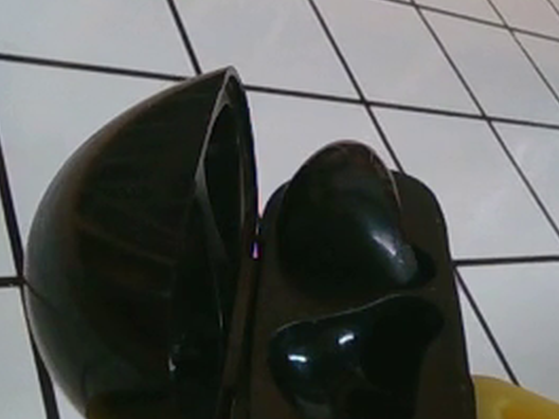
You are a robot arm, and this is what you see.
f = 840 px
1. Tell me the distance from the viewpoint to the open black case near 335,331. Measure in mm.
76 mm.
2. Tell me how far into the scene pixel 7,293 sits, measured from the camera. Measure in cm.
I'd estimate 26.4 cm.
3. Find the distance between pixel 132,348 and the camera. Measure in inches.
Its depth is about 2.5 in.
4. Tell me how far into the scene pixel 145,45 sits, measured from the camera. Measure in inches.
Approximately 14.6 in.
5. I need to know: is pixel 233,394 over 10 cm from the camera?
no
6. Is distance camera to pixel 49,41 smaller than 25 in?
yes
